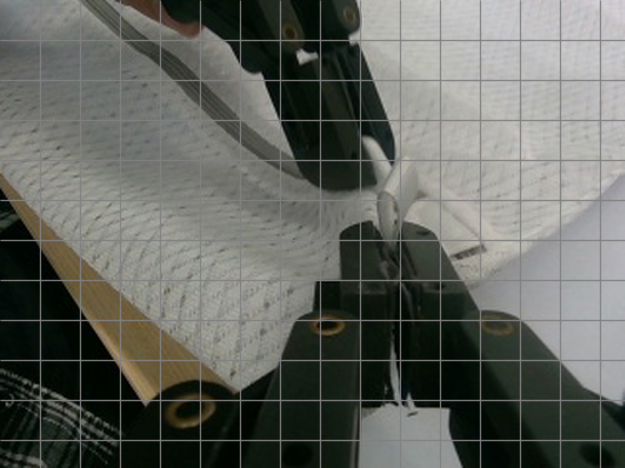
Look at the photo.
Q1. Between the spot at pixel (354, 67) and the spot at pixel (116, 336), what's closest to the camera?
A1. Should be the spot at pixel (354, 67).

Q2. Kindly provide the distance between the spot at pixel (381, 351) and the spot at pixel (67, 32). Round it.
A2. Best guess: 25 centimetres.

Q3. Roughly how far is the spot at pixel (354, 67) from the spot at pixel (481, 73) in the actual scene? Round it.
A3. My estimate is 14 centimetres.

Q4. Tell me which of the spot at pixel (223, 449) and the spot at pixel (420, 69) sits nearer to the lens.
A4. The nearer one is the spot at pixel (223, 449).

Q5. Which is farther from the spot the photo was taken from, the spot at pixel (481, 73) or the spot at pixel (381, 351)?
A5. I'd go with the spot at pixel (481, 73).

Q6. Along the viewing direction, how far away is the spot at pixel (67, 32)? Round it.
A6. I'd say 24 centimetres.

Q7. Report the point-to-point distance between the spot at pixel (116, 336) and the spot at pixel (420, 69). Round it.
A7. Just about 20 centimetres.

